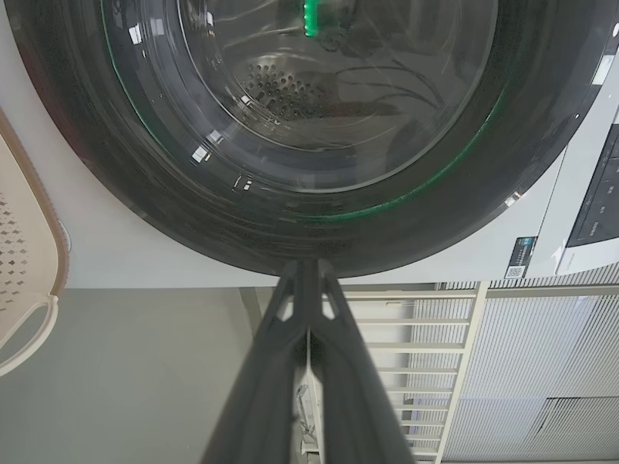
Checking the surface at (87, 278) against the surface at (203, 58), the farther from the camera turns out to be the surface at (87, 278).
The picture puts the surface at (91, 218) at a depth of 0.442 meters.
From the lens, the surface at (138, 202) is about 0.400 meters away.
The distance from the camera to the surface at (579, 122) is 0.316 meters.
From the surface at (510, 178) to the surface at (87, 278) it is 0.513 meters.
